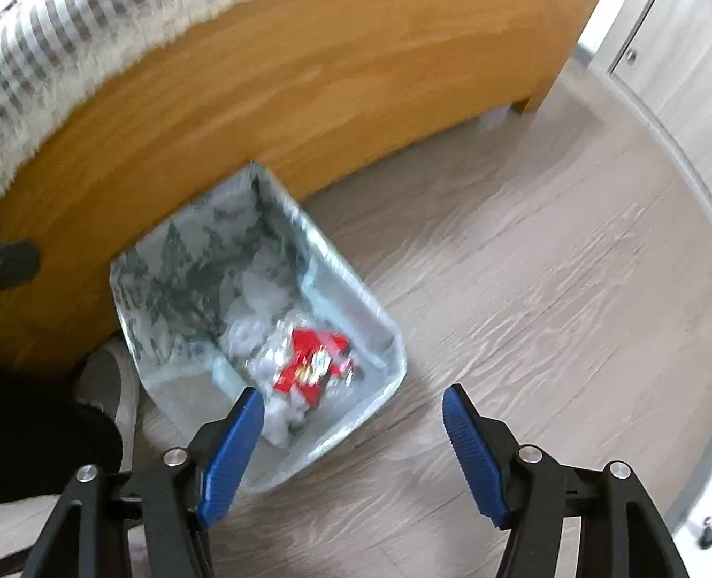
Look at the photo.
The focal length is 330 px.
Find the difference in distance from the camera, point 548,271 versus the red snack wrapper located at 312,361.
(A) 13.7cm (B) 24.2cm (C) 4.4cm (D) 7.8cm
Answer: D
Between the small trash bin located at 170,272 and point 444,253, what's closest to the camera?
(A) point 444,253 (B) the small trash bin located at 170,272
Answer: B
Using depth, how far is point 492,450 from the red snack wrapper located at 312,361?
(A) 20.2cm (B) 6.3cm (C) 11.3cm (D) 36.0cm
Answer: D
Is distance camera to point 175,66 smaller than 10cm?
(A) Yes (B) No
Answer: B
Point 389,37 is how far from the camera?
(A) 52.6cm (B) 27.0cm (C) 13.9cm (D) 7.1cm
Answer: B
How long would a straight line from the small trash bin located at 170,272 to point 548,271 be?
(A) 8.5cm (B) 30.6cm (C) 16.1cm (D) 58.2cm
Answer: D
